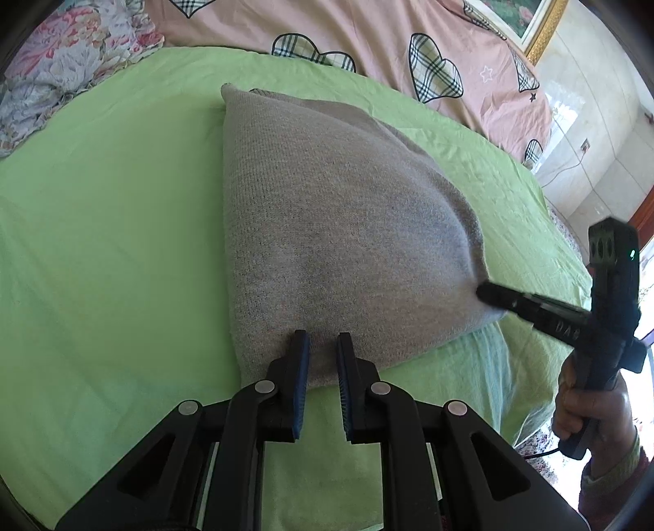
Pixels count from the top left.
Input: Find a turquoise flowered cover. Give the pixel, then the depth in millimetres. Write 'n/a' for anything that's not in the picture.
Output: n/a
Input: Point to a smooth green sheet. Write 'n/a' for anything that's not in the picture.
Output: x=114, y=228
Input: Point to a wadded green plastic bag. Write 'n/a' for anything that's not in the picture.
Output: n/a
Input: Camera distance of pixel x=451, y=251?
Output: About 182 mm
